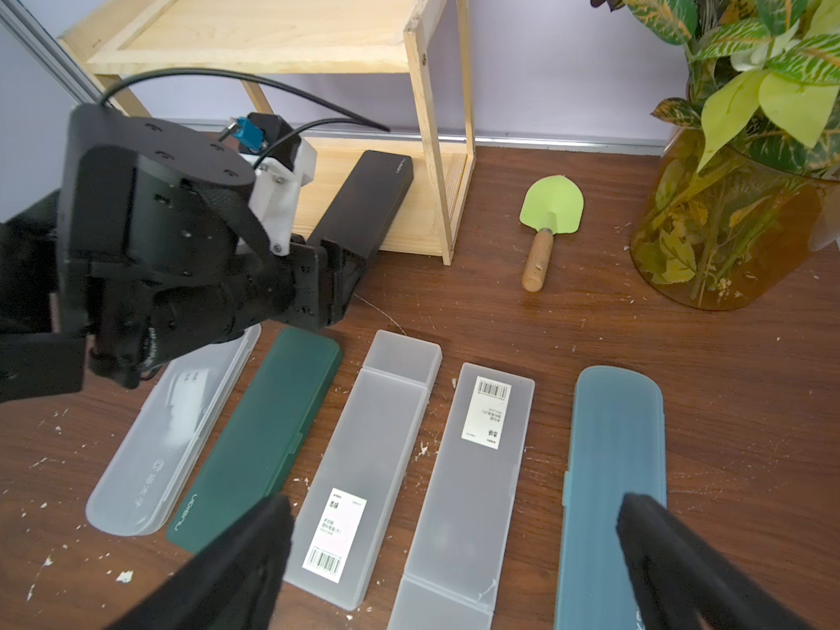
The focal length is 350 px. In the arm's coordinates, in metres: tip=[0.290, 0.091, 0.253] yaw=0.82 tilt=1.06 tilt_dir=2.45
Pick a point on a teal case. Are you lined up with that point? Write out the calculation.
Teal case: at (616, 442)
Where the gripper would land if it went straight down: (475, 552)
Error right in the image: about 0.124 m
Error up in the image: about 0.075 m
Image right, in the arm's axes = (cos(yaw), sin(yaw)) = (cos(0.82), sin(0.82)) = (0.682, 0.731)
Image up, in the arm's axes = (-sin(yaw), cos(yaw)) = (-0.731, 0.682)
Move = error right * image right + error up * image up = 0.124 * (0.682, 0.731) + 0.075 * (-0.731, 0.682) = (0.030, 0.142) m
Target = tip + move = (0.290, 0.091) + (0.030, 0.142) = (0.320, 0.233) m
Length of the move = sqrt(0.030^2 + 0.142^2) = 0.145 m
Lined up (within 0.02 m)? 0.145 >= 0.02, so no
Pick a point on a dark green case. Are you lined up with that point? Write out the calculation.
Dark green case: at (248, 466)
Where the gripper would land if it went straight down: (475, 552)
Error right in the image: about -0.209 m
Error up in the image: about 0.062 m
Image right, in the arm's axes = (cos(yaw), sin(yaw)) = (cos(0.82), sin(0.82)) = (0.682, 0.731)
Image up, in the arm's axes = (-sin(yaw), cos(yaw)) = (-0.731, 0.682)
Move = error right * image right + error up * image up = -0.209 * (0.682, 0.731) + 0.062 * (-0.731, 0.682) = (-0.188, -0.110) m
Target = tip + move = (0.290, 0.091) + (-0.188, -0.110) = (0.102, -0.019) m
Length of the move = sqrt((-0.188)^2 + (-0.110)^2) = 0.218 m
Lined up (within 0.02 m)? 0.218 >= 0.02, so no
